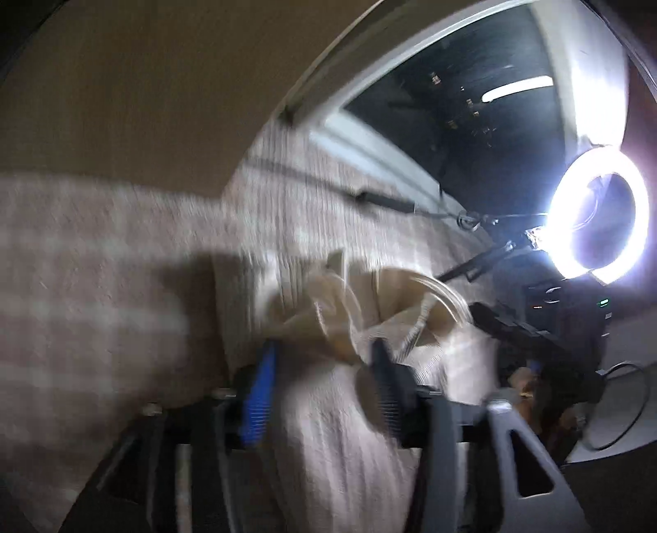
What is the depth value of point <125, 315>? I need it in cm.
11
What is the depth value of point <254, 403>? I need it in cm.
7
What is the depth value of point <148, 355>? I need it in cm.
12
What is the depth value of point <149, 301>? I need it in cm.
13
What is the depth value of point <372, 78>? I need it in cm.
16
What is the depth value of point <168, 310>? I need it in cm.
13
